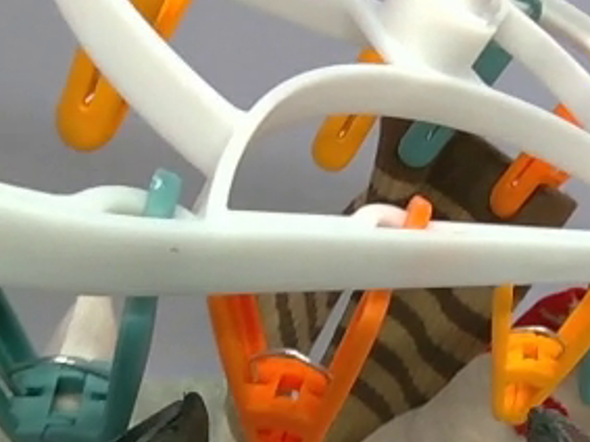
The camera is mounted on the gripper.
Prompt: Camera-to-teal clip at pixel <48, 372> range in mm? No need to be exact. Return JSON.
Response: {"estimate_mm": 146}

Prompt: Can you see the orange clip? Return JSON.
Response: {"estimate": true}

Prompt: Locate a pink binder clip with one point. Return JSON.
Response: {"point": null}

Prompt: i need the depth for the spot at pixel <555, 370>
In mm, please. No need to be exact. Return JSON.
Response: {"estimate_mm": 210}

